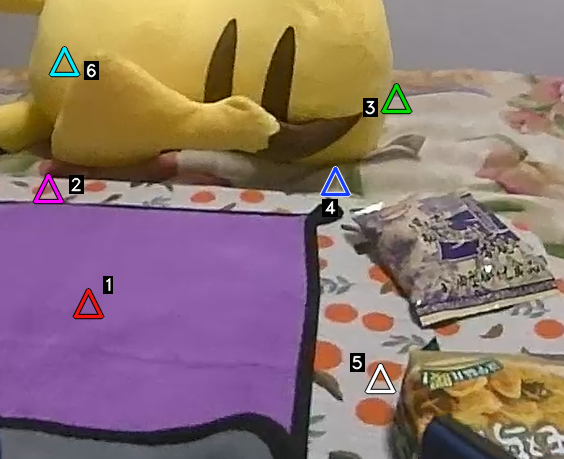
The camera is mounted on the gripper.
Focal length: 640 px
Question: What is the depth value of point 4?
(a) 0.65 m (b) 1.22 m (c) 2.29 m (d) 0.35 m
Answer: a

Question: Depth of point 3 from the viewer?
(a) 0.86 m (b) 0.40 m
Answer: a

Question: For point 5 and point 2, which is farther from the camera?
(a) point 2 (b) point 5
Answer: a

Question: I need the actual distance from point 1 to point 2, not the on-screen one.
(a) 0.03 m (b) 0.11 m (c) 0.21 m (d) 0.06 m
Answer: c

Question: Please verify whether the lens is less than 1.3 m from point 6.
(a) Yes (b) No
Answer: a

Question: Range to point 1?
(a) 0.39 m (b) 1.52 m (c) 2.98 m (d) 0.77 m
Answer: a

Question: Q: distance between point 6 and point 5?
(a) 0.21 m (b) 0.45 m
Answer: b

